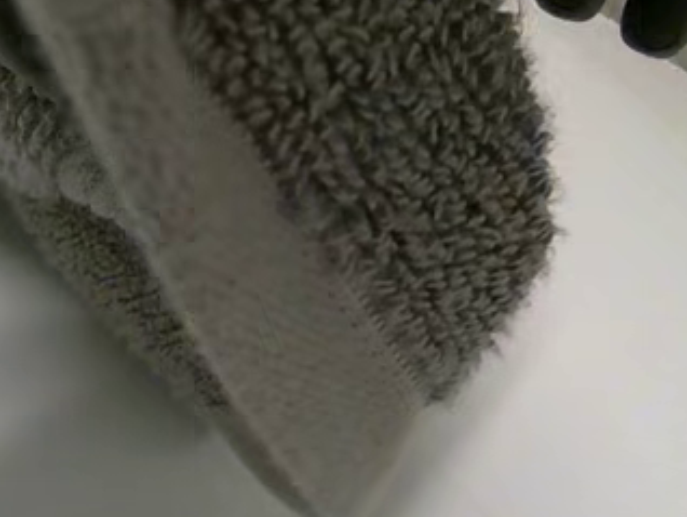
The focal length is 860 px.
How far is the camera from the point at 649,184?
1.566 ft

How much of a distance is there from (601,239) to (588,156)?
0.07 meters

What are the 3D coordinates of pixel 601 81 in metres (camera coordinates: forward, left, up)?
(0.557, -0.169, 0.116)

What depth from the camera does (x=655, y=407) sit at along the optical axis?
1.127 ft

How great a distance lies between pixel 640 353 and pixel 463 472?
0.12 meters

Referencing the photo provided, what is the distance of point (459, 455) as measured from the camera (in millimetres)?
286

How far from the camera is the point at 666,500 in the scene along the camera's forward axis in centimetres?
31.3

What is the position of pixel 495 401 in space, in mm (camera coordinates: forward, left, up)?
(309, -55, -51)

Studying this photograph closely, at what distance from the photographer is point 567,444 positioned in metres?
0.31

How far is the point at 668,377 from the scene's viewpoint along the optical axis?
36.0 centimetres

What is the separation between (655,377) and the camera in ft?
1.17

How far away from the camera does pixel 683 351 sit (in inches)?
14.85

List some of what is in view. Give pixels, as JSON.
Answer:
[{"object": "towel", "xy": [333, 113]}]
